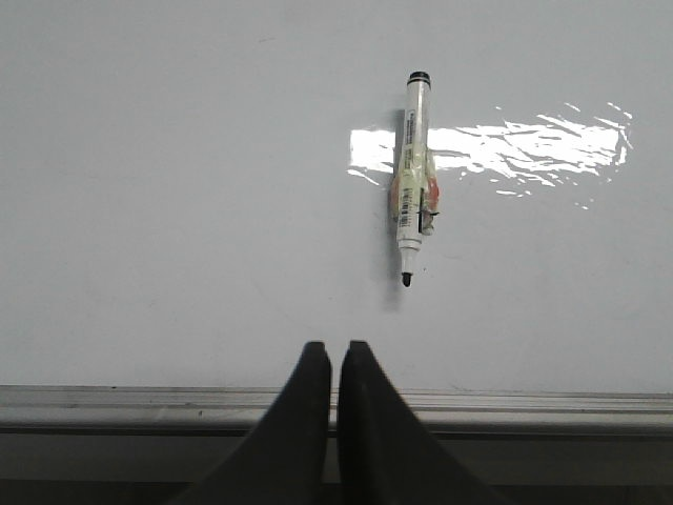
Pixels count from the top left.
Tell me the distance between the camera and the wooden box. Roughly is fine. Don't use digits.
not found

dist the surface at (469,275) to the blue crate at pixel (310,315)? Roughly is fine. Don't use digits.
not visible

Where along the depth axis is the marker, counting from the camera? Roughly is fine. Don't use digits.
twelve inches

